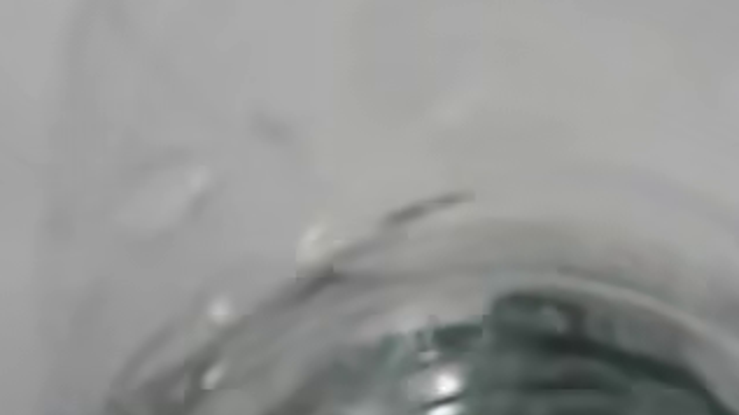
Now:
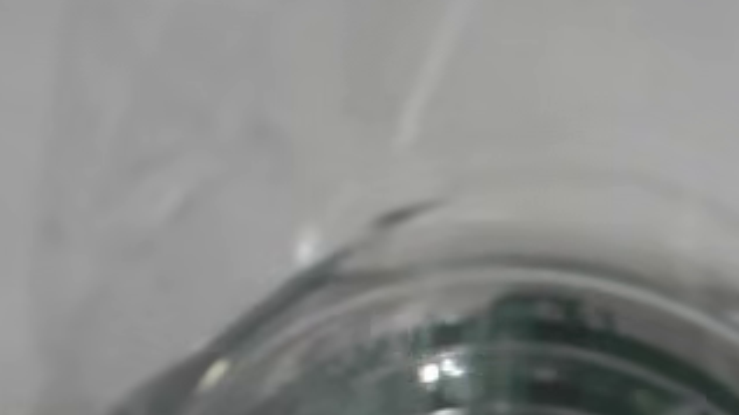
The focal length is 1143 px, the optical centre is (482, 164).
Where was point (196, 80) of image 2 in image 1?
[216, 46]
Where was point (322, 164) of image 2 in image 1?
[331, 143]
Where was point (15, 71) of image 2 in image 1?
[39, 14]
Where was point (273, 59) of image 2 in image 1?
[293, 34]
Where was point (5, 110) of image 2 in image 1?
[26, 53]
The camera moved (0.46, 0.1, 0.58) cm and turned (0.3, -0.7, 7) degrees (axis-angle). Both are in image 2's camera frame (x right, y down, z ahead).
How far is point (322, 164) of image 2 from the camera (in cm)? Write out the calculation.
Same point in image 1: (331, 143)
Lens distortion: small
Without the rotation = (331, 143) rotated by (-0.3, 0.7, -7) degrees = (344, 167)
Parallax in x = 344 - 322 = 22 px
Pixels from centre = 344 - 482 = -138 px
Depth = (focal length · move right - pixels from centre · move ahead) / parallax = (1143 · 0.46 - (-138) · 0.58) / 22 = (525.78 - (-80.04)) / 22 = 605.82 / 22 = 27.5 cm
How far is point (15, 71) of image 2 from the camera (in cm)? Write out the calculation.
Same point in image 1: (39, 14)
Lens distortion: small
Without the rotation = (39, 14) rotated by (-0.3, 0.7, -7) degrees = (41, 75)
Parallax in x = 41 - 15 = 26 px
Pixels from centre = 41 - 482 = -441 px
Depth = (focal length · move right - pixels from centre · move ahead) / parallax = (1143 · 0.46 - (-441) · 0.58) / 26 = (525.78 - (-255.78)) / 26 = 781.56 / 26 = 30.1 cm
